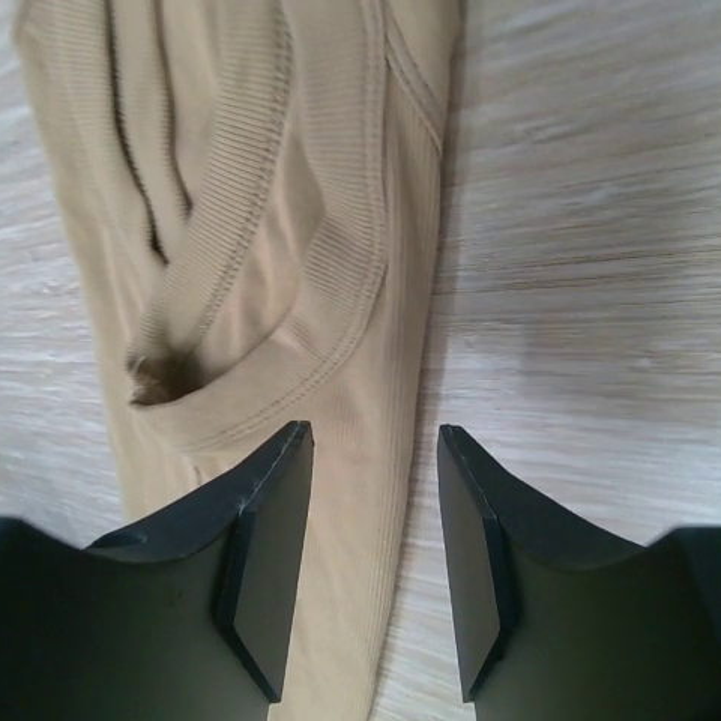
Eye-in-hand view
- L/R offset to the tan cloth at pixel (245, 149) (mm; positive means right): -39
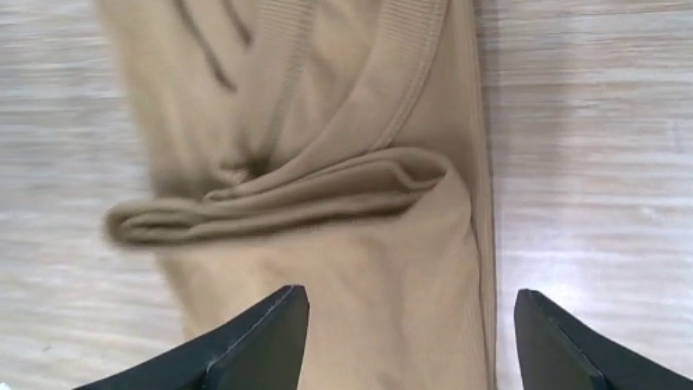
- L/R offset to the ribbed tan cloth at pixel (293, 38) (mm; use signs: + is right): -48
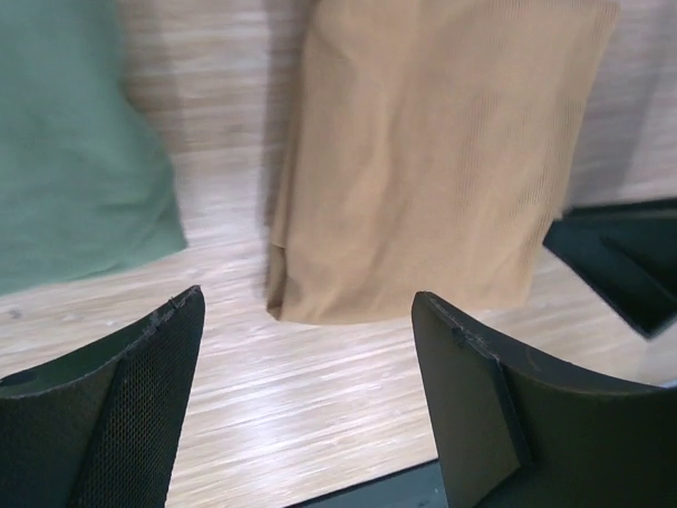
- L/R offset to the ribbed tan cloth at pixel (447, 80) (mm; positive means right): 67
